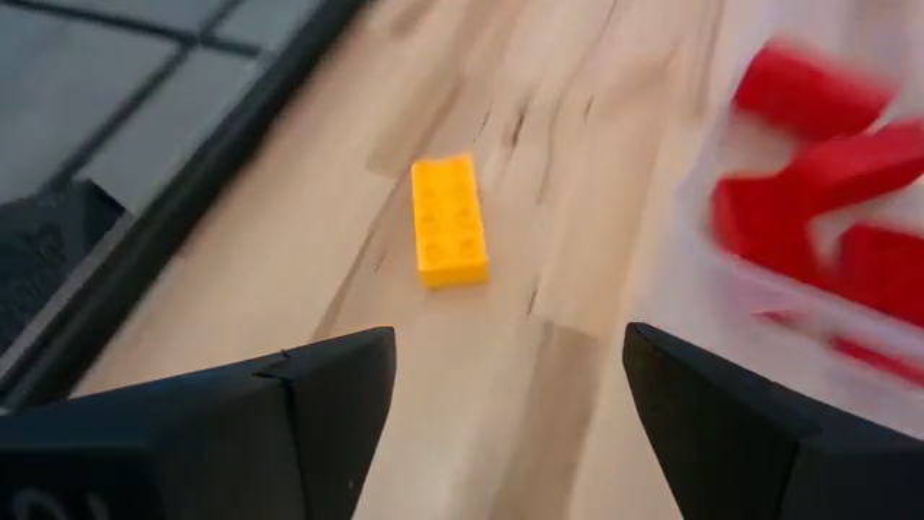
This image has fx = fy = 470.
Question: On a centred gripper, which side is a bumper pad against the red block at (816, 98) least needed, right or left?
Answer: Left

Question: If this photo were printed on thin paper and viewed through the back against a light, would the red block at (816, 98) appear to the left or right of the yellow-orange block at (448, 210)?
Answer: Left

